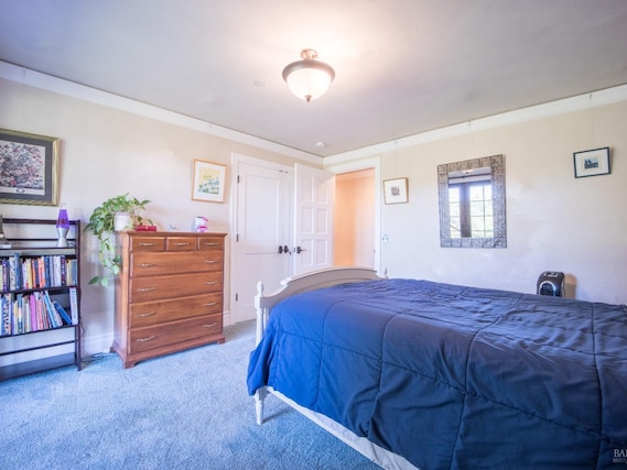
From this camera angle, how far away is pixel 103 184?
271 cm

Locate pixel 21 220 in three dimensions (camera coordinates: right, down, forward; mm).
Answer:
(-2264, -110, 2191)

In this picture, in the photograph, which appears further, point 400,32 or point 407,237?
point 407,237

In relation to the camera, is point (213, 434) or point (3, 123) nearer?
point (213, 434)

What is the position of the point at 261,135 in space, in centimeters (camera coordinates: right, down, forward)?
(-70, -132, 393)

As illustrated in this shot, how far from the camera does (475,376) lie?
1.04 meters

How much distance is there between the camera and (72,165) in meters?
2.54

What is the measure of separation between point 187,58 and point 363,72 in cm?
137

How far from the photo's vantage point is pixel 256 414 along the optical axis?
6.03 ft

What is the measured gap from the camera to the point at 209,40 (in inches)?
79.2

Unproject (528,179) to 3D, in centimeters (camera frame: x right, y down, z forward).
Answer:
(220, -57, 316)

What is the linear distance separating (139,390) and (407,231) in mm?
3353

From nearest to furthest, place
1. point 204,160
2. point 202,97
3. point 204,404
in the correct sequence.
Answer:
1. point 204,404
2. point 202,97
3. point 204,160

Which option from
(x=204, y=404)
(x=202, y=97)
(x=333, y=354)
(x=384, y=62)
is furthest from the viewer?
(x=202, y=97)

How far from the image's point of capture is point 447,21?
1.87 metres

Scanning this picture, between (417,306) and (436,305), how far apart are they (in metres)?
0.17

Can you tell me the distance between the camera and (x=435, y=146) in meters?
3.76

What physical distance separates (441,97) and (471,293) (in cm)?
186

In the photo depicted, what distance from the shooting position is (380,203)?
4.27 meters

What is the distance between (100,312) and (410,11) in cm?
342

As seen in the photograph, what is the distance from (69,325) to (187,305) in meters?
0.90

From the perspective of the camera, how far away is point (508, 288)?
3.25 m

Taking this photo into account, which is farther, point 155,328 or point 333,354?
point 155,328
